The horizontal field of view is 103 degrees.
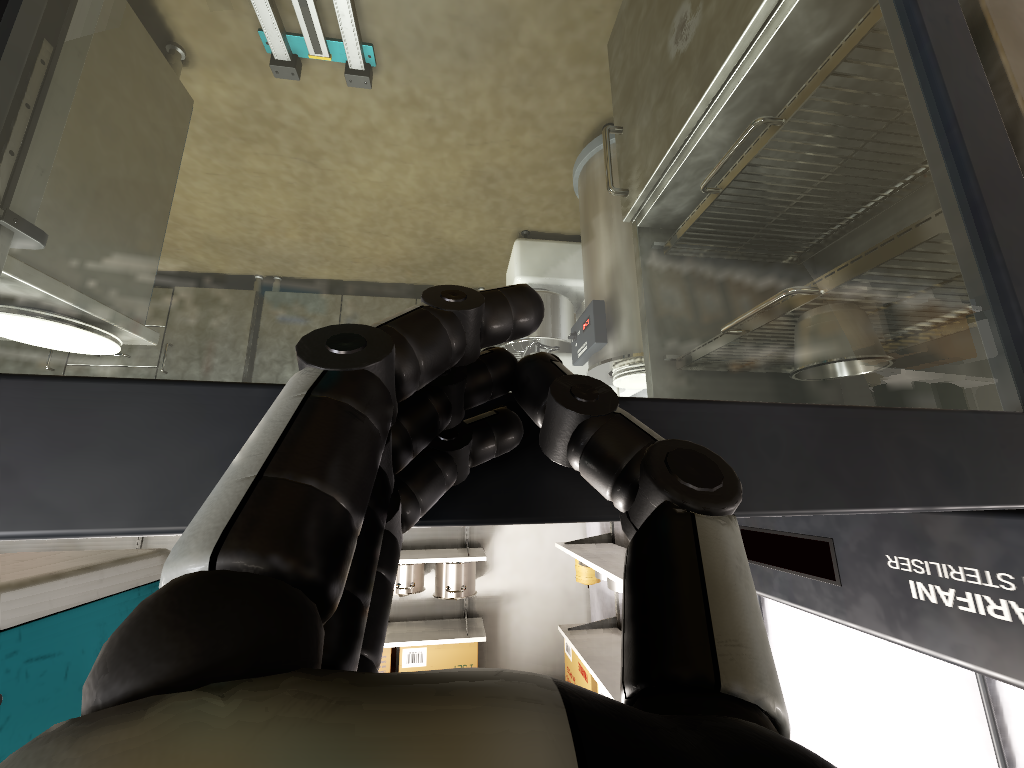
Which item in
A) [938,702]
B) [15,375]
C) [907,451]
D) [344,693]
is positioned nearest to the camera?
[344,693]

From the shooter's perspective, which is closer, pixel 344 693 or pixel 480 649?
pixel 344 693

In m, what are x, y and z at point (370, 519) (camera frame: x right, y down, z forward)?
(-0.027, 0.025, 0.077)

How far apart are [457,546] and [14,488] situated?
2.749 metres

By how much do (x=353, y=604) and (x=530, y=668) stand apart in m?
3.038

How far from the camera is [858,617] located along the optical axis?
0.377 m

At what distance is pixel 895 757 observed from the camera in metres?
0.839

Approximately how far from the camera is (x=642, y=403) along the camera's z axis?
170 millimetres

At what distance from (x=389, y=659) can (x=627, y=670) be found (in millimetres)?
2629

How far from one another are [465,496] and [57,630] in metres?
0.370

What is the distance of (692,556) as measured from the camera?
72mm

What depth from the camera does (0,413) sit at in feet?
0.404

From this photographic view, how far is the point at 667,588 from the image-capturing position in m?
0.069

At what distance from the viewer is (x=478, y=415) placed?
0.466ft

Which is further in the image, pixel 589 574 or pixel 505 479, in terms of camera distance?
pixel 589 574

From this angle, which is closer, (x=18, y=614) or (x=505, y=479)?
(x=505, y=479)

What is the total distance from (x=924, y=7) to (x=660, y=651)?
0.478 meters

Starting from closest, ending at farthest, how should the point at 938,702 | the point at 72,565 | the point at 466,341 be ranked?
the point at 466,341 < the point at 72,565 < the point at 938,702

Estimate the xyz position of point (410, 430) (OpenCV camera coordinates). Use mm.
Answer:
(-25, 11, 99)

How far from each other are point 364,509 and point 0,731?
394mm

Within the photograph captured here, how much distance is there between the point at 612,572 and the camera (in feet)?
5.044

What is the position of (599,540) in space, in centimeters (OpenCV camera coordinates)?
(49.4, 88.4, 230.5)

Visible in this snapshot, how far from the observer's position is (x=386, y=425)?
71 mm
